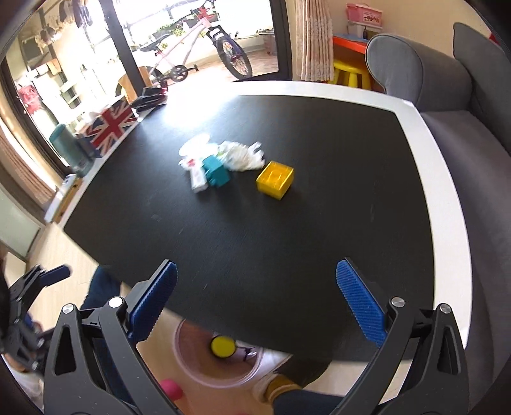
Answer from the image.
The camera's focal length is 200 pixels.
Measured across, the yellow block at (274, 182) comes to 3.6cm.
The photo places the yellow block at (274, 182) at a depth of 21.9cm.
